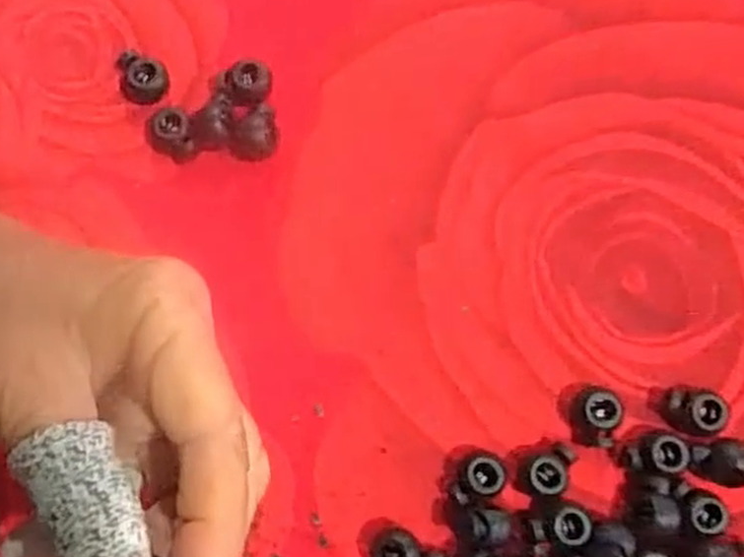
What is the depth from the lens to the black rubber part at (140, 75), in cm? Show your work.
Edge pixels: (137, 52), (137, 104)
Real size across the line of sight ≈ 1.8 cm
Apparent size = 104 - 52 = 52 px
Focal length ≈ 780 px
Depth = focal length · real size / apparent size = 780 · 1.8 / 52 = 27.0 cm
